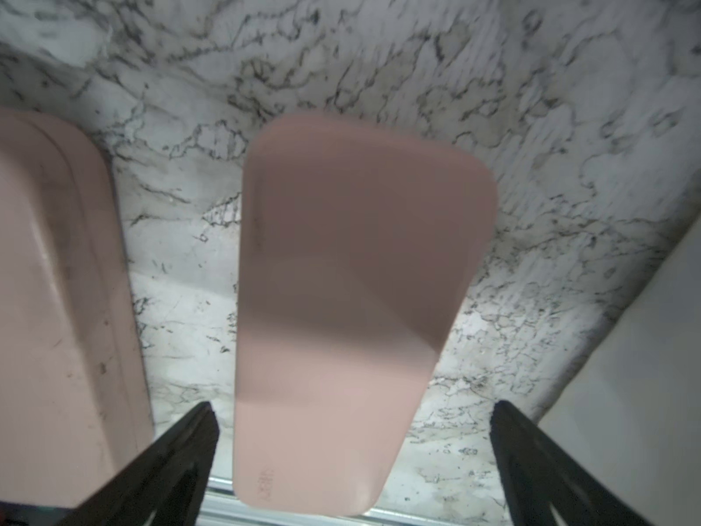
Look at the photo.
<question>How far are the point at (90, 316) and the point at (228, 460) from each other?
1) 5 cm 2) 11 cm 3) 17 cm 4) 8 cm</question>
<answer>2)</answer>
<question>How far are the point at (251, 210) and the point at (430, 268) from each other?
1) 3 cm 2) 5 cm 3) 14 cm 4) 9 cm</question>
<answer>2)</answer>
<question>How far are the point at (537, 475) and the point at (425, 401) from each other?
1) 7 cm 2) 2 cm 3) 14 cm 4) 4 cm</question>
<answer>1)</answer>
<question>Which is farther away in this picture, the point at (228, 460) or the point at (537, 475)?
1) the point at (228, 460) 2) the point at (537, 475)</question>
<answer>1)</answer>
